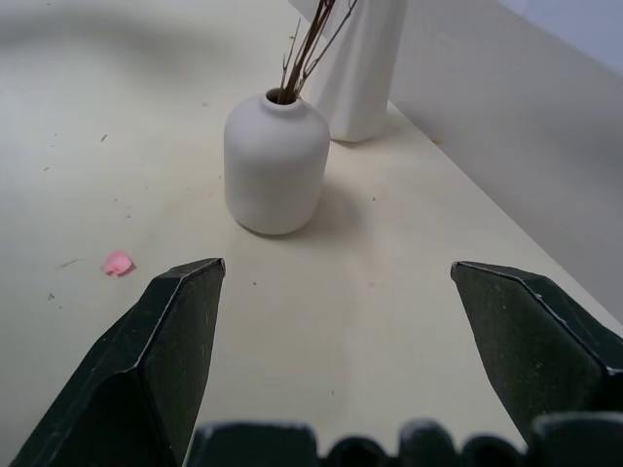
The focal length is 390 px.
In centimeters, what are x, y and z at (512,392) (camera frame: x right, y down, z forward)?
(4.2, 3.3, 7.8)

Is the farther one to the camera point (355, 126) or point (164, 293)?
point (355, 126)

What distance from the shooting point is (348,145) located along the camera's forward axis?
37.4 centimetres

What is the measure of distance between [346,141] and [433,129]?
4.27 inches

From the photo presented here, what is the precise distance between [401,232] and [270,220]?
112 mm

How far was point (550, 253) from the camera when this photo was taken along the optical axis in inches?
12.92

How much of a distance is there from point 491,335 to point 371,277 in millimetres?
196

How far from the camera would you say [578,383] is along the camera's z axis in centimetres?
6.1

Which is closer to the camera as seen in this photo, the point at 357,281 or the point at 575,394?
the point at 575,394

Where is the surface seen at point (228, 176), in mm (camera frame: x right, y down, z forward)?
(-56, -40, 271)

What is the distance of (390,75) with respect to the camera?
335 mm

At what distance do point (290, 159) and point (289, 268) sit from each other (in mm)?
81

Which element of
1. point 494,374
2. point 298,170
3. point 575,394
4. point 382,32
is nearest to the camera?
point 575,394

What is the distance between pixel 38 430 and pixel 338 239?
10.07 inches

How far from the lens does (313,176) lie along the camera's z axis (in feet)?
0.831

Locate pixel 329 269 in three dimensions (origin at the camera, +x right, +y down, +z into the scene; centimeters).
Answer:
(1.6, 2.6, 28.1)

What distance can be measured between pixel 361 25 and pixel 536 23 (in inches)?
19.81

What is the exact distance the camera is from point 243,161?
9.64 inches

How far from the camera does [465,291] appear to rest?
9.8 cm

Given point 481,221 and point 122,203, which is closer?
point 122,203

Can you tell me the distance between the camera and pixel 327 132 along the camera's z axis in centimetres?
25.4

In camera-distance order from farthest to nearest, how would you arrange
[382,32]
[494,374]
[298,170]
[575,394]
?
1. [382,32]
2. [298,170]
3. [494,374]
4. [575,394]

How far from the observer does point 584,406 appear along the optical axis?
6.0cm
